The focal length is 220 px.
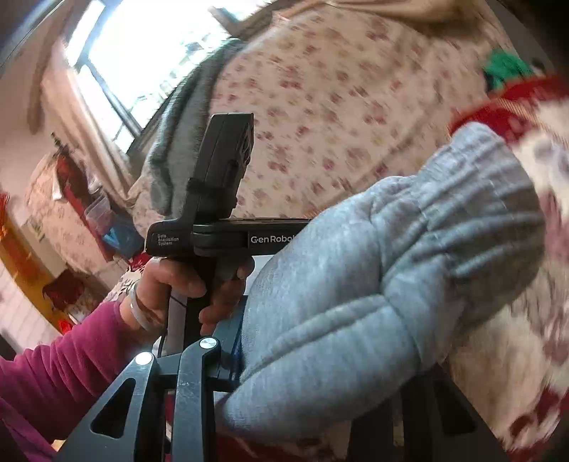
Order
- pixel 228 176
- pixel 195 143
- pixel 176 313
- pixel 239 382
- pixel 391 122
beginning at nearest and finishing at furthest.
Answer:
pixel 239 382
pixel 228 176
pixel 176 313
pixel 391 122
pixel 195 143

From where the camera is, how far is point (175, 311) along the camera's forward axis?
0.168 metres

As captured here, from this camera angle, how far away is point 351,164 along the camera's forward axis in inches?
16.78

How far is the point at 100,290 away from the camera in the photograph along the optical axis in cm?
129.2

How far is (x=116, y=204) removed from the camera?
1034 mm

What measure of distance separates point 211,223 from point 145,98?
1.585 meters

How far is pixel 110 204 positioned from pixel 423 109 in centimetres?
147.9

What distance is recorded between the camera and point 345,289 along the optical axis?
6.4 centimetres

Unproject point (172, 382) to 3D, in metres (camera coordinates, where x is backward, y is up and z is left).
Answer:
(-0.062, -0.052, 0.041)

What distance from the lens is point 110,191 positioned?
0.953 m

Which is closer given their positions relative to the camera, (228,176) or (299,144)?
(228,176)

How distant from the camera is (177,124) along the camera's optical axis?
0.593m

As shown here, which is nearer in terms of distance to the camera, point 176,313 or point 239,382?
point 239,382

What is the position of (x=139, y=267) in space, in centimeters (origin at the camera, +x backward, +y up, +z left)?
(-81.2, -10.2, 62.3)

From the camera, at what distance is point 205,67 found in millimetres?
481

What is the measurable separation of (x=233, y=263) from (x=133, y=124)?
1.582m

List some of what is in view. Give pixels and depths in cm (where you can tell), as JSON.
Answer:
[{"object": "bright window", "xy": [142, 53]}, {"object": "pants", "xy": [373, 284], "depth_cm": 6.4}, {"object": "ribbed elastic waistband", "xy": [480, 220]}]

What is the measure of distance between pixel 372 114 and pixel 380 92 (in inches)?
2.71
